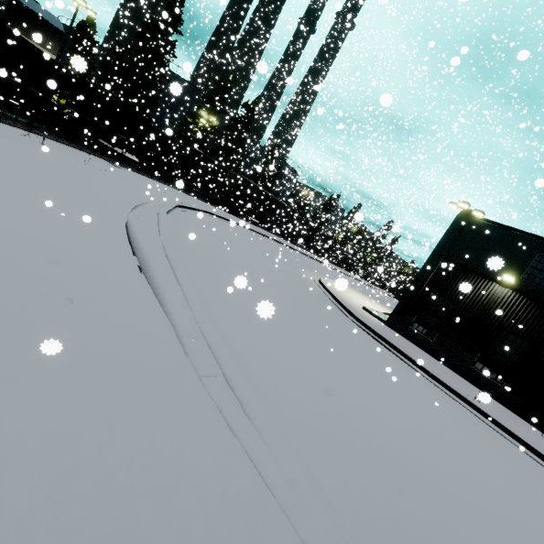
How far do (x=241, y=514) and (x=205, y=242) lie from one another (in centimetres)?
1235

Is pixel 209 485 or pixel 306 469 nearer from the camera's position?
pixel 209 485

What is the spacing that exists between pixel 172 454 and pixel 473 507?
18.1 feet

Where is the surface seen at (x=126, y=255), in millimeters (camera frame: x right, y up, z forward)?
(-3268, 383, 6559)

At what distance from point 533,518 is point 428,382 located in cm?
588

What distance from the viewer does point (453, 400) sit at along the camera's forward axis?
11150 millimetres

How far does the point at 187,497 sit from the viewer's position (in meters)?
2.42

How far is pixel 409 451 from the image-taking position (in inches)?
225

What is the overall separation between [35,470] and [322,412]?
171 inches

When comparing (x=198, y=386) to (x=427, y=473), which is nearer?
(x=198, y=386)

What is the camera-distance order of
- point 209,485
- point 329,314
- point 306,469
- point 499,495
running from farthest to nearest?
point 329,314 → point 499,495 → point 306,469 → point 209,485

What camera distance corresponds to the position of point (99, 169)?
50.8ft

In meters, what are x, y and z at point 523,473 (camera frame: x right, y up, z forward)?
(6.72, -5.40, 7.89)

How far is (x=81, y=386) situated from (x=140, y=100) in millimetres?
45298

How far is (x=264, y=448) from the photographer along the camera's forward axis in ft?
10.9

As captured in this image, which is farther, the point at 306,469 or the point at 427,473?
the point at 427,473

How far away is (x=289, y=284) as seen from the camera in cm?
1545

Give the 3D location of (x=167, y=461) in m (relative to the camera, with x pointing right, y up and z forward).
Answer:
(-0.94, -1.69, 2.61)

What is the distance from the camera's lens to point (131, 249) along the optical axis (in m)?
7.02

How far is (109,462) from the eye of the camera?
2344 millimetres

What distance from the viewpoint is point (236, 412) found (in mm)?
3632

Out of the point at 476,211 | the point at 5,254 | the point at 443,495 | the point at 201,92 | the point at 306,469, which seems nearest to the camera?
the point at 306,469

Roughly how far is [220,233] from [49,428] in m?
17.2
